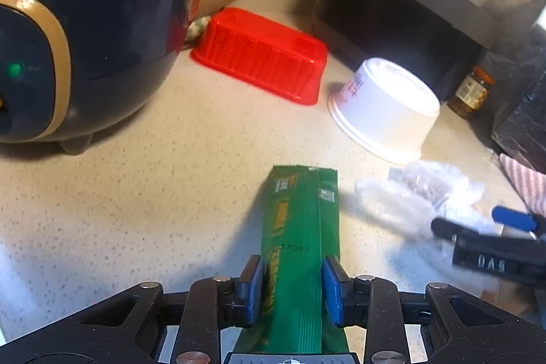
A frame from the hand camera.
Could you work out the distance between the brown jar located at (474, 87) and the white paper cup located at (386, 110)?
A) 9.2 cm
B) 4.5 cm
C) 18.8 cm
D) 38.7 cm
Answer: D) 38.7 cm
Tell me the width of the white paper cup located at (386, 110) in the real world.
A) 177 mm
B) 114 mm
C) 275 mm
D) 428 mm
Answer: B) 114 mm
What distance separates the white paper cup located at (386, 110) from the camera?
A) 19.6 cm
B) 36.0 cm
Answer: B) 36.0 cm
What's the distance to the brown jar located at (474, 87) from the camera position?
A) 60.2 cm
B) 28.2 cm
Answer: A) 60.2 cm
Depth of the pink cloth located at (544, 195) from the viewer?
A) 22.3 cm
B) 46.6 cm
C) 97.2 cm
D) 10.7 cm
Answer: B) 46.6 cm
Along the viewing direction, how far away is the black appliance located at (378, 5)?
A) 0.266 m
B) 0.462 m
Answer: B) 0.462 m
